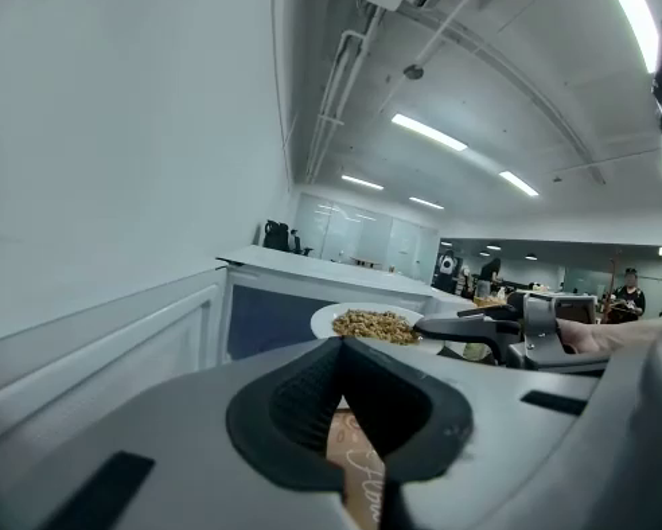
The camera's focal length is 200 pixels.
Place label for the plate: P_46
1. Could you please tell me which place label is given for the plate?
P_46
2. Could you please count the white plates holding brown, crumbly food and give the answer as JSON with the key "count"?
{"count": 1}
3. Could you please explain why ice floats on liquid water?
Ice floats because it is less dense than liquid water.
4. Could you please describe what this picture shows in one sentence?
A wrist-level view over a grey and black gripper shows a white plate of brown, crumbly food beside a white wall, with a hand at the right and people in a large, brightly lit room behind.
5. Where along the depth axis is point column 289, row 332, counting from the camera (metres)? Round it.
0.3
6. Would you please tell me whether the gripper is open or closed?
It looks partly open.
